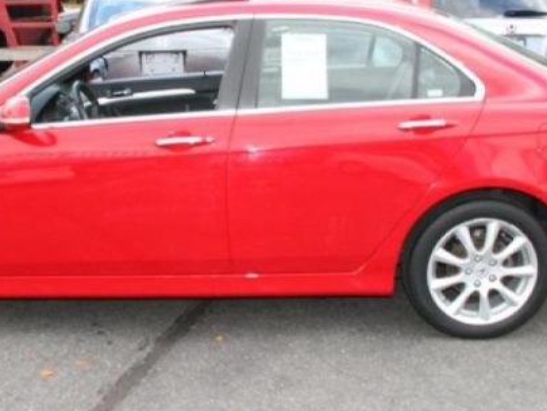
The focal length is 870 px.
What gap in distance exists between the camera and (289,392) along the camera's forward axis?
12.5 feet

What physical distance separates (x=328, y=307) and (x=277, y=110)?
1.24 meters

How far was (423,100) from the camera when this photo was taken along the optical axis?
13.7ft

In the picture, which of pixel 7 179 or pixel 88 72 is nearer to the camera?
pixel 7 179

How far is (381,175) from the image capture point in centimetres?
409

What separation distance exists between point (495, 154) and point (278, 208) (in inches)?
40.6

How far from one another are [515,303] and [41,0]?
11871mm

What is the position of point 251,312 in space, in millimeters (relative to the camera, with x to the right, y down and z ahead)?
(-119, 581, 4701)

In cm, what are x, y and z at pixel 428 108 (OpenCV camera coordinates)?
(72, -45, 413)

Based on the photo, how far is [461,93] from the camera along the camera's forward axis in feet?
13.7

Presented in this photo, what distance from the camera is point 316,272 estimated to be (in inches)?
166

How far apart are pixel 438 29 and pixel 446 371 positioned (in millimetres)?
1623

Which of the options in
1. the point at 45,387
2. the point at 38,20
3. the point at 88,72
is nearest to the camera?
the point at 45,387

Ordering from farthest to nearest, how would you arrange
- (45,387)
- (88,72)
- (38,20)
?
(38,20)
(88,72)
(45,387)

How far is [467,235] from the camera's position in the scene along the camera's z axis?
13.9ft

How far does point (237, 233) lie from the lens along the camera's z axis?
4116 mm

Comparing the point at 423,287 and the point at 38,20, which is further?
the point at 38,20

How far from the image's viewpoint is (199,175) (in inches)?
159

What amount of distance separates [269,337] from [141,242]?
0.83 metres

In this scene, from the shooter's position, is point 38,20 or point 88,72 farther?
point 38,20

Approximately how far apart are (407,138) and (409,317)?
108cm

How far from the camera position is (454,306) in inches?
170

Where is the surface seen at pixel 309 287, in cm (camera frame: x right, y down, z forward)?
(17, 40, 423)
